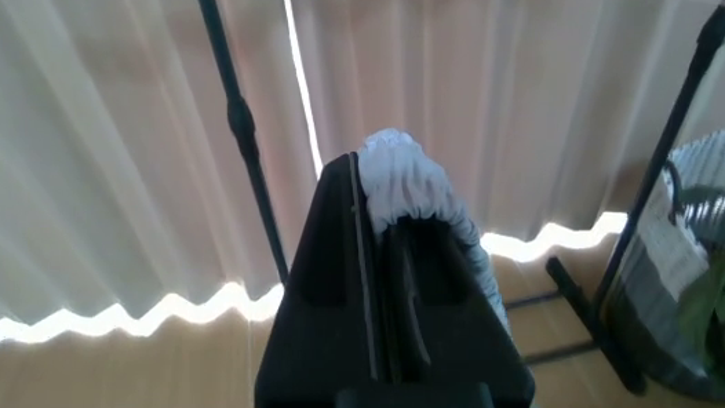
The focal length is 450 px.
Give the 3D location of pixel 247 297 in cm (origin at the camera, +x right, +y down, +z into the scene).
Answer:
(-34.9, 27.9, 135.0)

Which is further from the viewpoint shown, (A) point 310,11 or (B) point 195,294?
(B) point 195,294

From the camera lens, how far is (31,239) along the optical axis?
3.402 ft

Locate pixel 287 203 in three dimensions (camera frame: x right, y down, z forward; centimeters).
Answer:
(-18.9, -0.4, 111.3)

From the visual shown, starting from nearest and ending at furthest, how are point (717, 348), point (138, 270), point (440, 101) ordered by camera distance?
point (717, 348) < point (440, 101) < point (138, 270)

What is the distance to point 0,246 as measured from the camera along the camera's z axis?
40.71 inches

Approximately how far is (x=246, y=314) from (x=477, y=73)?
921 millimetres

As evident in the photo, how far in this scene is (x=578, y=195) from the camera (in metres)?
1.272

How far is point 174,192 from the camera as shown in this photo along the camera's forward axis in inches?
40.82

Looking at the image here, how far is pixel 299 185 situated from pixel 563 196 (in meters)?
0.718

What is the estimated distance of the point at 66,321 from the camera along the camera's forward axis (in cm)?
128.6

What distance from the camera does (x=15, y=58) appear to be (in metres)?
0.756

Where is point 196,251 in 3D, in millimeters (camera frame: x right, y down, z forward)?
(-450, 127, 1196)

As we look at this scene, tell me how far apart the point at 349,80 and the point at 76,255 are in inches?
32.61

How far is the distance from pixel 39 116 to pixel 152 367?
741 mm

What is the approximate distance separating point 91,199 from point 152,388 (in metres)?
0.543

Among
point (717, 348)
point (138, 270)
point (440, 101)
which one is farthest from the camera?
point (138, 270)

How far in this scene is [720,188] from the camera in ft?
3.649

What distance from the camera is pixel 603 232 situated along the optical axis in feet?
4.500

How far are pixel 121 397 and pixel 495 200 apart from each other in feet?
3.686

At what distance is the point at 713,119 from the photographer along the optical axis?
1179mm

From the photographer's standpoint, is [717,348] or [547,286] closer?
[717,348]
